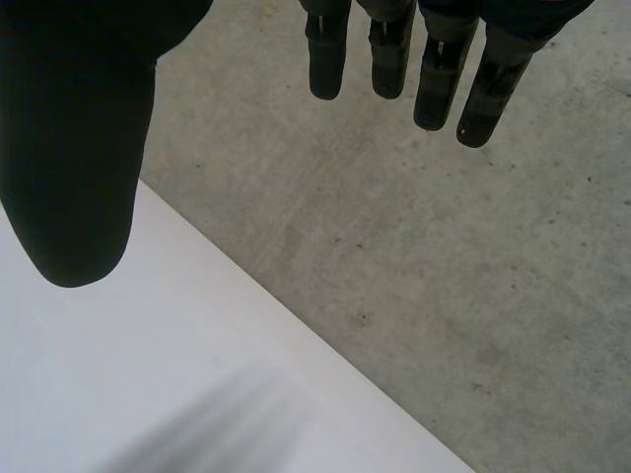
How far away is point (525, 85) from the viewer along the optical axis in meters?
0.57

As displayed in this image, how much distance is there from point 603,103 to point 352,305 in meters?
0.47

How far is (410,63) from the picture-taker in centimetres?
62.1

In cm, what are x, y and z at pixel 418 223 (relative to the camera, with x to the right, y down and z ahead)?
(17.0, -1.6, 62.1)

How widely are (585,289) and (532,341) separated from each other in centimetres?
10.4

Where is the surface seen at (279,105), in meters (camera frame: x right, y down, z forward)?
(-0.058, -0.229, 0.698)

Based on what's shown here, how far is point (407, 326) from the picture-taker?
62.8cm

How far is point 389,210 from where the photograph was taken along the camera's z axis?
0.64 m

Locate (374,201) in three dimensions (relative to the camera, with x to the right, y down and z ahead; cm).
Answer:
(10.3, -5.3, 64.4)

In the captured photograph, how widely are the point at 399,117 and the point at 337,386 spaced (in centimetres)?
43.0

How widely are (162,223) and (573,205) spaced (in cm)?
64.0

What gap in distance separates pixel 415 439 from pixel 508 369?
175 mm

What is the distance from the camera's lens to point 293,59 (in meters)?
0.69

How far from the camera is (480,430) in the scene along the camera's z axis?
594mm

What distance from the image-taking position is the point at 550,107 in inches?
21.91

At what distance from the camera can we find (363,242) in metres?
0.65

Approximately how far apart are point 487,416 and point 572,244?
0.29 meters

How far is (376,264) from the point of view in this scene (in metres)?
0.64
